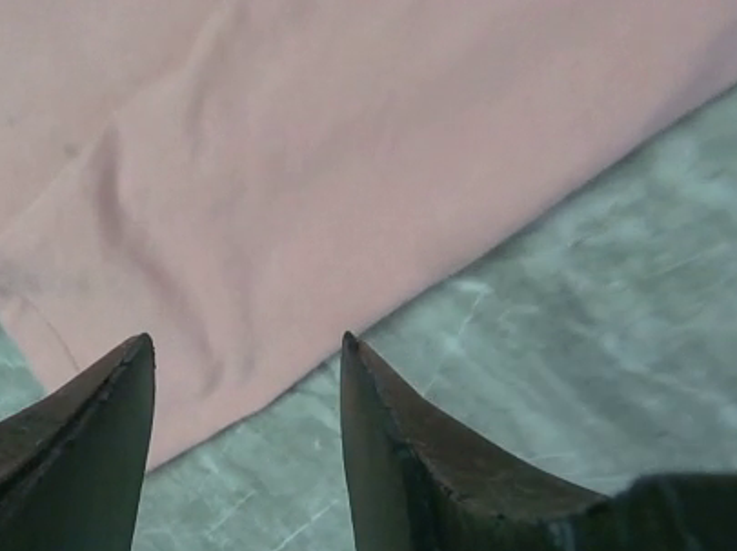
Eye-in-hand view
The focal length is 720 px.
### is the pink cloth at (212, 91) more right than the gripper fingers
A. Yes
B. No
B.

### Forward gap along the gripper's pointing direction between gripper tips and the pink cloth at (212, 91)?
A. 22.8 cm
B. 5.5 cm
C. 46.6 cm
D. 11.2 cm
D.

